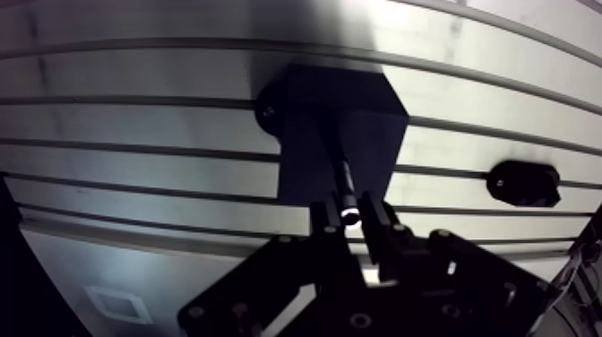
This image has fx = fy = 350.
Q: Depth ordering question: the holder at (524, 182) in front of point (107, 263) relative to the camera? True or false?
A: true
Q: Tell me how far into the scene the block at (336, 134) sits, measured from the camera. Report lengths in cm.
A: 20.1cm
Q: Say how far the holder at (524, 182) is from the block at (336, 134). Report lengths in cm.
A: 23.0cm
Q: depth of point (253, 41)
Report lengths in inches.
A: 9.4in
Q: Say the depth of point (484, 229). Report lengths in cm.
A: 35.5cm
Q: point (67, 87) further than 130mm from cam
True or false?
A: true
